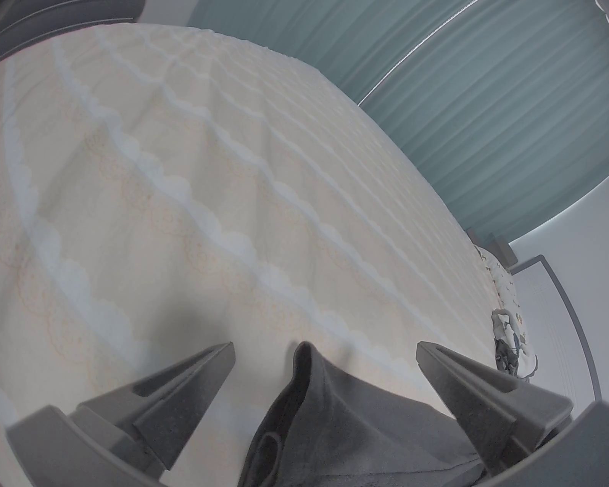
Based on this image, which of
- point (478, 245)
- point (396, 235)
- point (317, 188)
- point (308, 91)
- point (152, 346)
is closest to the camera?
point (152, 346)

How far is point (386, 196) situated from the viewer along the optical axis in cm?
33.6

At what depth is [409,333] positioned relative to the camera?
18.0 cm

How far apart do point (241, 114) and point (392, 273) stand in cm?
25.5

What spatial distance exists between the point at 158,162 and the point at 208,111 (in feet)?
0.309

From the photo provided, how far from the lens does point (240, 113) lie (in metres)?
0.199

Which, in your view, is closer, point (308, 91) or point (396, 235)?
point (396, 235)

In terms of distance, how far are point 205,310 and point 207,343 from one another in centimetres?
1.7

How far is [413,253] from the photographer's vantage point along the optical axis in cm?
28.5

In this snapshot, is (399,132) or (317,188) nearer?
(317,188)

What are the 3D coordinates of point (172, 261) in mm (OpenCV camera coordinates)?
(-70, 9, 95)

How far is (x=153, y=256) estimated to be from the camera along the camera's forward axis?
0.294 feet

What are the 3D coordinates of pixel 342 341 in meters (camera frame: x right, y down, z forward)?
(0.026, 0.071, 0.130)

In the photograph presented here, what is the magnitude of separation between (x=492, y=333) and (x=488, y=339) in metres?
0.119

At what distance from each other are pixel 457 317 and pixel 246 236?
382mm

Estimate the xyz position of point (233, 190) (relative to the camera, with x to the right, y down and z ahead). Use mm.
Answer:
(-53, -39, 141)

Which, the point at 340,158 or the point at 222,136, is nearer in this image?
the point at 222,136

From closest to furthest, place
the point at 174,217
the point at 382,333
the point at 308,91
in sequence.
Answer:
the point at 174,217, the point at 382,333, the point at 308,91

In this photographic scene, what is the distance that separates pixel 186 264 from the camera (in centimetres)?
9.8

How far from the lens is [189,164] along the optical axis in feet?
0.421

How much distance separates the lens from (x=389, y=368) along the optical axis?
140 millimetres

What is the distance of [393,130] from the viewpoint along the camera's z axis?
44.89 inches

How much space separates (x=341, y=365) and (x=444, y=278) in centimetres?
33.4
